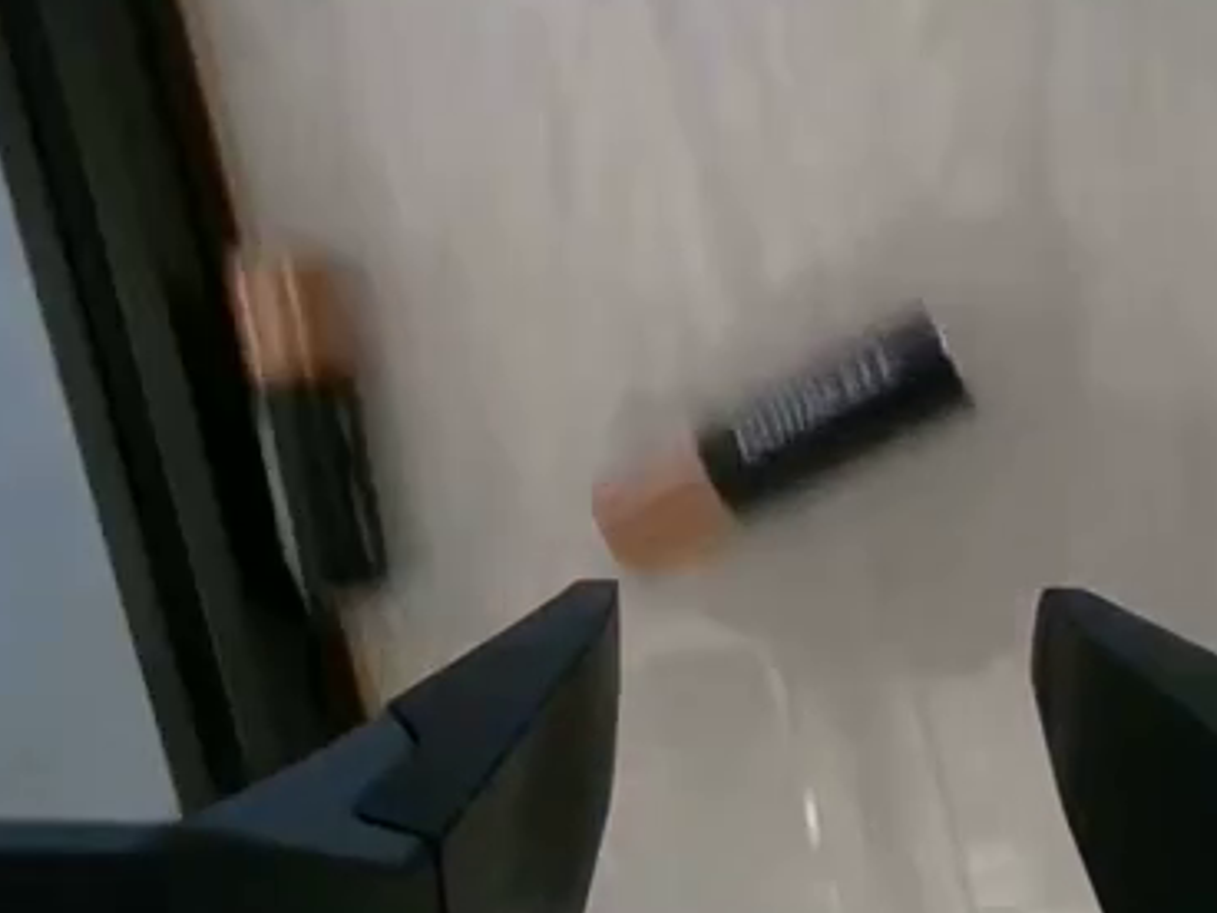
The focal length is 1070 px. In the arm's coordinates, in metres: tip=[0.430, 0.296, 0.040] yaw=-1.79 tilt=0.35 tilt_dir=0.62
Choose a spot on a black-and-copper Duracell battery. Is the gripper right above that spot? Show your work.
Black-and-copper Duracell battery: pixel (878, 388)
Spot straight below the gripper: (853, 566)
Gap right in the picture ≈ 0.004 m
Gap up in the picture ≈ 0.024 m
Picture right, in the arm's axes = (cos(yaw), sin(yaw)) = (cos(-1.79), sin(-1.79)) = (-0.217, -0.976)
Picture up, in the arm's axes = (-sin(yaw), cos(yaw)) = (0.976, -0.217)
Move = gap right * picture right + gap up * picture up = 0.004 * (-0.217, -0.976) + 0.024 * (0.976, -0.217) = (0.023, -0.009) m
Goal = tip + move = (0.430, 0.296) + (0.023, -0.009) = (0.453, 0.287) m
Length of the move = sqrt(0.023^2 + (-0.009)^2) = 0.025 m
Lined up (within 0.02 m)? 0.025 >= 0.02, so no
